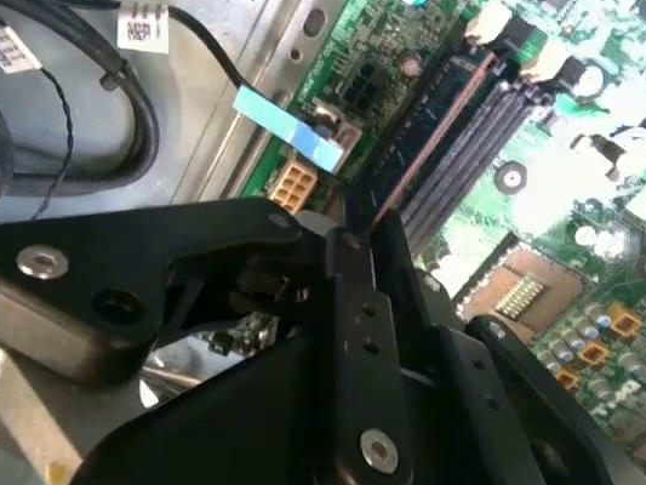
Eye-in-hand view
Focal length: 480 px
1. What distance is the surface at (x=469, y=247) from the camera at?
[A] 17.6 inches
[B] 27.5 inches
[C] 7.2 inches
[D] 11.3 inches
[C] 7.2 inches
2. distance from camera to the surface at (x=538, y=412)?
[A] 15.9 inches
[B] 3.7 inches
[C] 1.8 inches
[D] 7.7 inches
[B] 3.7 inches
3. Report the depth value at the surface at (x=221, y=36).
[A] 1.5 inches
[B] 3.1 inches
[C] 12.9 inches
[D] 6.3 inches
[D] 6.3 inches
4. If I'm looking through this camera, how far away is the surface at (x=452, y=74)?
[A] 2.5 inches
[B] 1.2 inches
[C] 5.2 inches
[C] 5.2 inches
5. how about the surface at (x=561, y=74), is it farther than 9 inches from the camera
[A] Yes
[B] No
[B] No
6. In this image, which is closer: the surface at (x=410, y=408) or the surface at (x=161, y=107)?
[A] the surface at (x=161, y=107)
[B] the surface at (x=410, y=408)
[B] the surface at (x=410, y=408)
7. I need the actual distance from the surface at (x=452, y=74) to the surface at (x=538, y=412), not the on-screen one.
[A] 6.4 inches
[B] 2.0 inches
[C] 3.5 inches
[C] 3.5 inches
